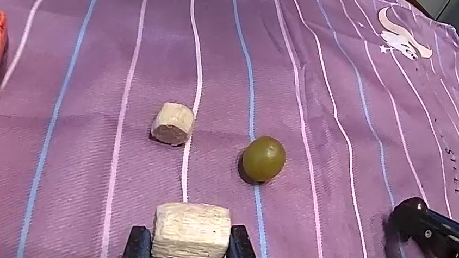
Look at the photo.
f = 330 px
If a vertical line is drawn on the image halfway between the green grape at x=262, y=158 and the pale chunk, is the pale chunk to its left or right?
left

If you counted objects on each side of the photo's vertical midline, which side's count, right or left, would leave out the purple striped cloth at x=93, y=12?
right

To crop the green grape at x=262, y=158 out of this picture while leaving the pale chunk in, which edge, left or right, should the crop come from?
right

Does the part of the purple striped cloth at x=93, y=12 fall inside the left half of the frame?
yes

